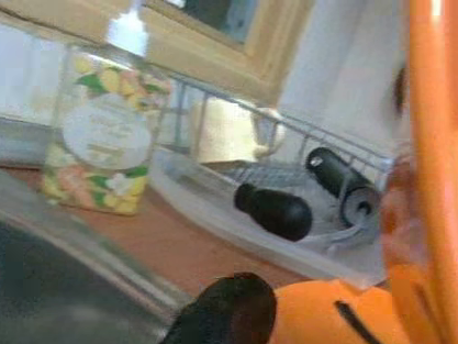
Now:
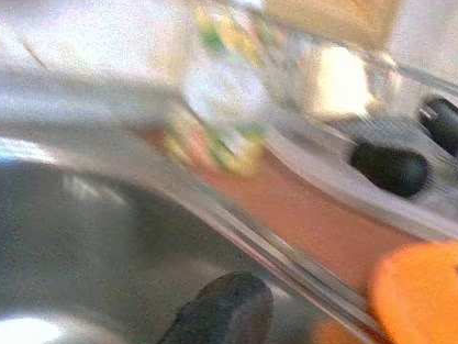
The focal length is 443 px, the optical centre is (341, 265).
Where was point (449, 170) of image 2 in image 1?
[333, 214]
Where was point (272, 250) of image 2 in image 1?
[154, 288]
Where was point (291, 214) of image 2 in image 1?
[175, 255]
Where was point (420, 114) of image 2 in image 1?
[305, 162]
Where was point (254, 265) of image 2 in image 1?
[134, 304]
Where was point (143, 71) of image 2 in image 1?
[15, 108]
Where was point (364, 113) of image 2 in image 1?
[251, 159]
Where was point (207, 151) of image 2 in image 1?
[86, 191]
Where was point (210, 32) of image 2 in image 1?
[92, 76]
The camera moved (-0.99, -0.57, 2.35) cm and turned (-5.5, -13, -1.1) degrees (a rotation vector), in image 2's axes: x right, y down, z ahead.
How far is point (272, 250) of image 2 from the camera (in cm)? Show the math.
In image 1: (154, 288)
Lens distortion: small
Corrected for the turn = (154, 288) rotated by (5.5, 13, 1.1) degrees = (264, 243)
Disparity in x = 264 - 272 = -8 px, too small to triangulate
Depth ≈ 28.9 cm
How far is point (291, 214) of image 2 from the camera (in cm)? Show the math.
In image 1: (175, 255)
Lens distortion: small
Corrected for the turn = (175, 255) rotated by (5.5, 13, 1.1) degrees = (282, 212)
Disparity in x = 282 - 291 = -9 px, too small to triangulate
Depth ≈ 35.0 cm
